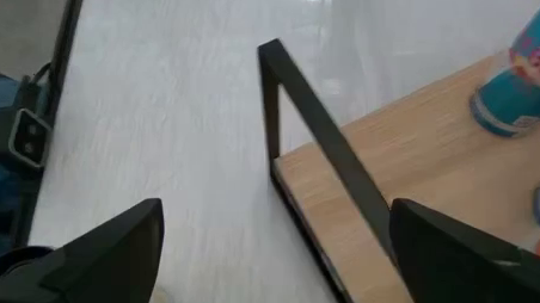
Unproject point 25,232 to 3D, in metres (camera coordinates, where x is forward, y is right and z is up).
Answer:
(0.325, -0.214, -0.071)

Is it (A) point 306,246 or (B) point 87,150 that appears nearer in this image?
(A) point 306,246

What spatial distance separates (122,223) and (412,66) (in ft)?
1.19

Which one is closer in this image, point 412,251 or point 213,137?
point 412,251

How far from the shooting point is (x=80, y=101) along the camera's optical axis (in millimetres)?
380

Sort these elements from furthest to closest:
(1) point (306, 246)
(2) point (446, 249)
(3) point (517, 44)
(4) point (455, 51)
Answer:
(4) point (455, 51) > (1) point (306, 246) > (3) point (517, 44) > (2) point (446, 249)

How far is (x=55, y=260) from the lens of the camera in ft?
0.22

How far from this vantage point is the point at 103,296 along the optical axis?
0.221ft

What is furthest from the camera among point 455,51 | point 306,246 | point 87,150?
point 455,51

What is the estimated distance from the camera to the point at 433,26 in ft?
1.34

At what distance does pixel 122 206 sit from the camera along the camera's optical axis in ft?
1.09

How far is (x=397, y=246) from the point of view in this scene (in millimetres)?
113

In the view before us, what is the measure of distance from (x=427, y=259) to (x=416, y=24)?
369 mm

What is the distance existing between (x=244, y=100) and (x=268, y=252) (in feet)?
0.48

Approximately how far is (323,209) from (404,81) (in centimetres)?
17.3

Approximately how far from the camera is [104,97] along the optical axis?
382 mm

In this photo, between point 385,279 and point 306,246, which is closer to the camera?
point 385,279

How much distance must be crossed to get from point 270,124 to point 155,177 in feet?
0.49

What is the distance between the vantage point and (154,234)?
93 millimetres

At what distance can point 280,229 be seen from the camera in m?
0.32

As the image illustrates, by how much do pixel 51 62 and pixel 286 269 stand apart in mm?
323

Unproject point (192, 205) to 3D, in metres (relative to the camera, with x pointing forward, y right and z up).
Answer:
(0.333, -0.067, -0.047)

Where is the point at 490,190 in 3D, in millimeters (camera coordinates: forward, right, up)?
(284, 154, -27)
